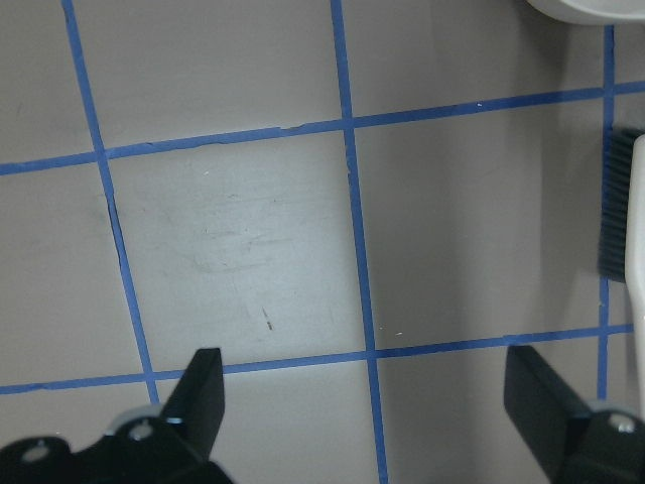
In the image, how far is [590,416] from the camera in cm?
10.5

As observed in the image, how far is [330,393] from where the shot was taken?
1.651 feet

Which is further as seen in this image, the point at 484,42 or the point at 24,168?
the point at 24,168

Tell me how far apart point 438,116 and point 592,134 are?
144 mm

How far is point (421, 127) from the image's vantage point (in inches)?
17.28

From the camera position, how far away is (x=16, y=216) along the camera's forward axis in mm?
464

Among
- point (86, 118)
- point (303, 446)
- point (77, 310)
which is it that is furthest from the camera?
point (303, 446)

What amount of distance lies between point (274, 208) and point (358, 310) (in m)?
0.13

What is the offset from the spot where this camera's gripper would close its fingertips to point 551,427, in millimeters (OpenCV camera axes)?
(42, 6, -46)

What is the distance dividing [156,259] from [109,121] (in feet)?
0.46

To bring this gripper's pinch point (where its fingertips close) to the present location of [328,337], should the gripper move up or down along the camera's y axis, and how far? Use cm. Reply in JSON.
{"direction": "down", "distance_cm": 6.1}

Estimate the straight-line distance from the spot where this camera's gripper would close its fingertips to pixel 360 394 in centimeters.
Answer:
36.7

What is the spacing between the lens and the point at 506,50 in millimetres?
423

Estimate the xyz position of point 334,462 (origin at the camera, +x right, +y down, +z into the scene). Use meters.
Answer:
(0.004, 0.246, 0.522)

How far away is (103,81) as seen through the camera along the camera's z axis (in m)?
0.43

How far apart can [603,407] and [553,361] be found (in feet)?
0.27

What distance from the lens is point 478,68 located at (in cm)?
42.7

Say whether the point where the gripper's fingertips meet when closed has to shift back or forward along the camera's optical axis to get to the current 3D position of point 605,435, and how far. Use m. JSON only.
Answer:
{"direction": "back", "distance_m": 0.065}

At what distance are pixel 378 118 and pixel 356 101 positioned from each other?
0.085 ft

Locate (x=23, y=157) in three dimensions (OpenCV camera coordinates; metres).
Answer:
(-0.295, -0.080, 0.451)

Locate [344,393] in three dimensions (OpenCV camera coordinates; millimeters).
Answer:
(14, 163, 503)

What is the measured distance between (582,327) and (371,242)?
9.22 inches

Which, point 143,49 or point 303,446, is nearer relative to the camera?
point 143,49

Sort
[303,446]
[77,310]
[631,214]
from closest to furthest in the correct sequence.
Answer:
[631,214] → [77,310] → [303,446]

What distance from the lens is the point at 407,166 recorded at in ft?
1.47

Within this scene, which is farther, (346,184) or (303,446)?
(303,446)

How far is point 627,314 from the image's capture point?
1.564 feet
